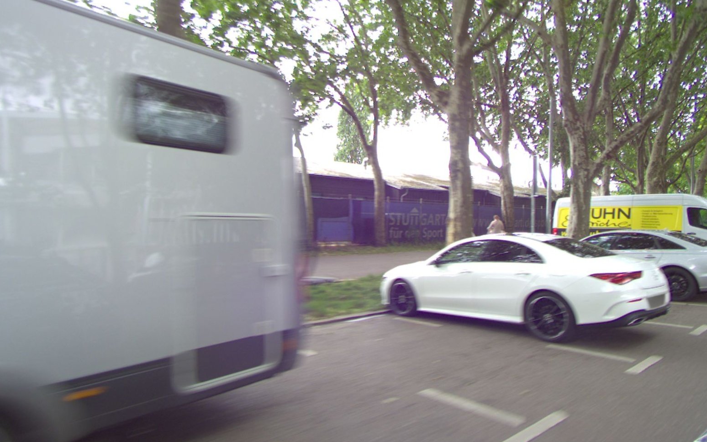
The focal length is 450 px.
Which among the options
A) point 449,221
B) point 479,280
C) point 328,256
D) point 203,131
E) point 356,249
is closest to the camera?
point 203,131

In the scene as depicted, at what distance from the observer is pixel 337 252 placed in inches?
649

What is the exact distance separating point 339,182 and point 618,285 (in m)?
20.8

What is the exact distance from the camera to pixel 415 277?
313 inches

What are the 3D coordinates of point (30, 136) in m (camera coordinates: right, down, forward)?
(-1.74, -0.44, 2.41)

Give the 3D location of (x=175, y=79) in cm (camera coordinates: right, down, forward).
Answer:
(-122, -92, 306)

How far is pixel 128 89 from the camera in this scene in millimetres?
2881

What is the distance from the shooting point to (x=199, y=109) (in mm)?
3269

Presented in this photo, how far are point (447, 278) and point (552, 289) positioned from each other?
5.76 feet

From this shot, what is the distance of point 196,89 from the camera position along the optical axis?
3.16 m

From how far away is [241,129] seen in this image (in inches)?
136

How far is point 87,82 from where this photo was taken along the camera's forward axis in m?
2.65

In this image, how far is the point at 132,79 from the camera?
2.76m

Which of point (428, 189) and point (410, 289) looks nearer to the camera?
point (410, 289)

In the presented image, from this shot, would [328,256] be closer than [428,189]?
Yes

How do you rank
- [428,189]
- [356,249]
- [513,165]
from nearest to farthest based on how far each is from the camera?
1. [356,249]
2. [513,165]
3. [428,189]

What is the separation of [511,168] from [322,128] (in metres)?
12.7

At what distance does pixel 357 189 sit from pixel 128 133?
24.0 metres

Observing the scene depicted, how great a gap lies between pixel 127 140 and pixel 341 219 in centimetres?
1668

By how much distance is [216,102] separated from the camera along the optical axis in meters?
3.39

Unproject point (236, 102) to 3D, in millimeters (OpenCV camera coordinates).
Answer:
(-887, -869, 3426)

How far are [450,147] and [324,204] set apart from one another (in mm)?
8157
